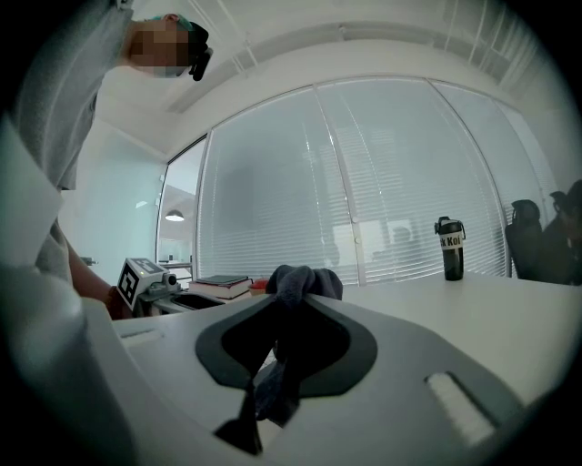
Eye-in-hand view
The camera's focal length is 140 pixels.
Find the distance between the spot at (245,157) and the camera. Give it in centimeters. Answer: around 92.7 centimeters
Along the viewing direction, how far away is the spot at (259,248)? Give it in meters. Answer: around 0.775 meters
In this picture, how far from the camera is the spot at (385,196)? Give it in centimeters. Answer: around 60.5 centimeters
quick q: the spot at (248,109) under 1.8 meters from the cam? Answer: yep
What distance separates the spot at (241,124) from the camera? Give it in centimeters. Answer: around 103.0 centimeters
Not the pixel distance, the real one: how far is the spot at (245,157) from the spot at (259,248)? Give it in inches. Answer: around 26.4 inches
